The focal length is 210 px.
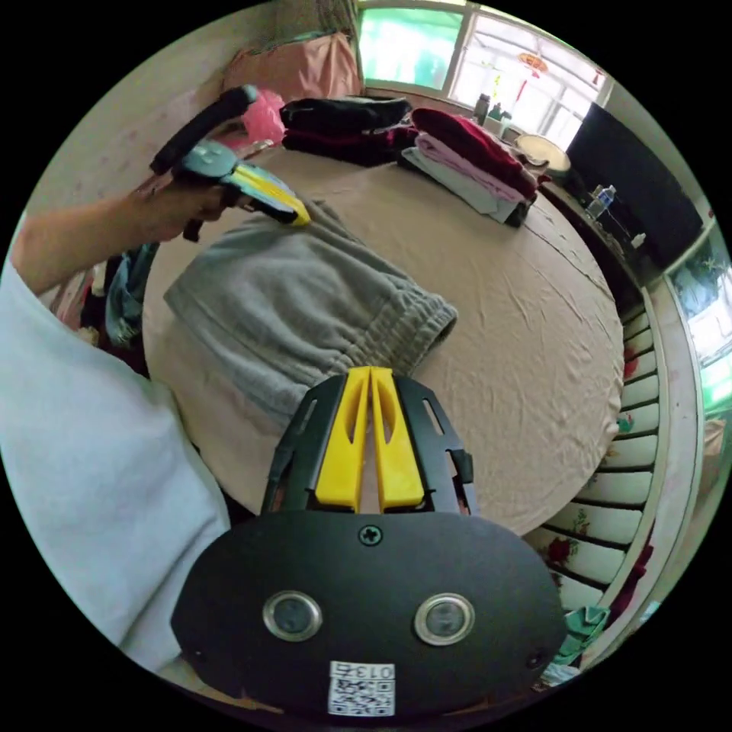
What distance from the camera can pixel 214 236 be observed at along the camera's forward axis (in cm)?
32.2

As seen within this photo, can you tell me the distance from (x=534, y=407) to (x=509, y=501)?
0.545ft

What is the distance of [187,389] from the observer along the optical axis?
269mm

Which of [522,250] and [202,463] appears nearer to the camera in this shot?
[202,463]

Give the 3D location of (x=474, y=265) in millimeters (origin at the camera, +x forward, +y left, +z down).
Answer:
(376, -219, -217)

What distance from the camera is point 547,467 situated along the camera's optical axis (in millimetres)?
278

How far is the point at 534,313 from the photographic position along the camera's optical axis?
0.362m

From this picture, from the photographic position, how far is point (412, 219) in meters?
0.398

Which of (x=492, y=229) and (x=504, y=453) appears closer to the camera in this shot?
(x=504, y=453)

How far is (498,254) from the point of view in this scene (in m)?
0.397

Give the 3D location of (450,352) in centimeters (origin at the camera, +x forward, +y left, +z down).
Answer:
(31.8, -12.9, -3.0)

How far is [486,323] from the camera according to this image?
34.0 centimetres

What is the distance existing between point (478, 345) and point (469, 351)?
2.2cm

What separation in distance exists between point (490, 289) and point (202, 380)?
537 millimetres

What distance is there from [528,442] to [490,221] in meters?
0.545

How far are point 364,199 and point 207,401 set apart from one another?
52.8 cm

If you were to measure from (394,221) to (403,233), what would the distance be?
4.4 centimetres

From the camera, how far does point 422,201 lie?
16.69 inches

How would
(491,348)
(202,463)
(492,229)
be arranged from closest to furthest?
(202,463) < (491,348) < (492,229)

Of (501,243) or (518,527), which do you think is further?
(501,243)

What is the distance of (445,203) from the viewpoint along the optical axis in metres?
0.432

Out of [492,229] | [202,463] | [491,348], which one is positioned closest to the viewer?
[202,463]

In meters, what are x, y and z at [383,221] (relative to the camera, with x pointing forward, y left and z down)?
(0.389, -0.032, -0.319)
